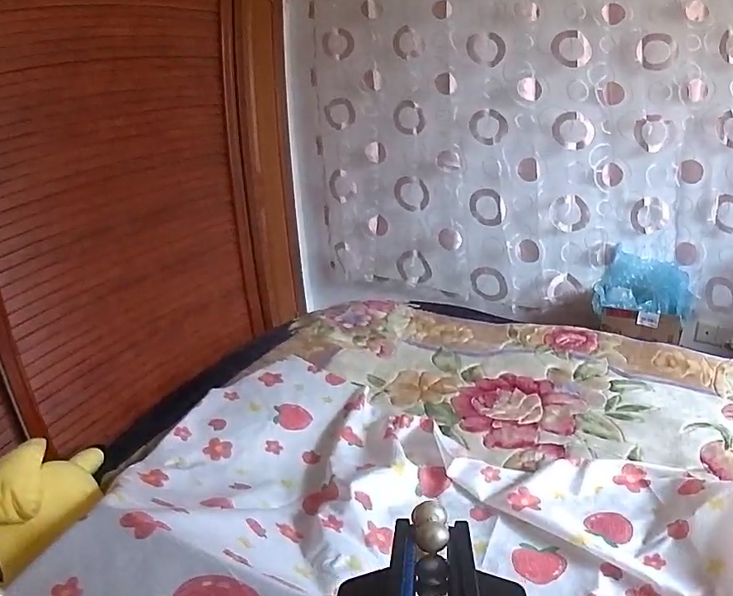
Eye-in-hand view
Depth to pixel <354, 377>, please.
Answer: In this image, the depth of pixel <354, 377> is roughly 112.2 cm.
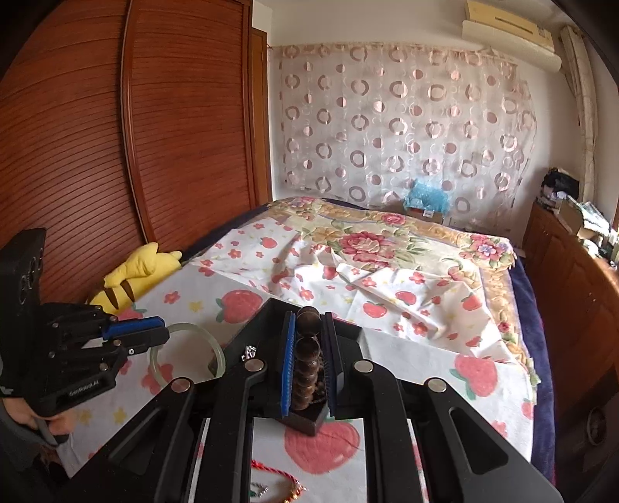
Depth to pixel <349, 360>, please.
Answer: In this image, the depth of pixel <349, 360> is roughly 8.6 cm.
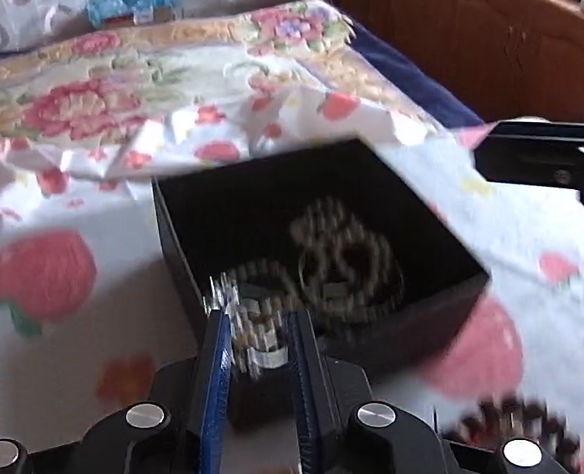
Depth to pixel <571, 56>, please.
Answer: In this image, the depth of pixel <571, 56> is roughly 115.6 cm.
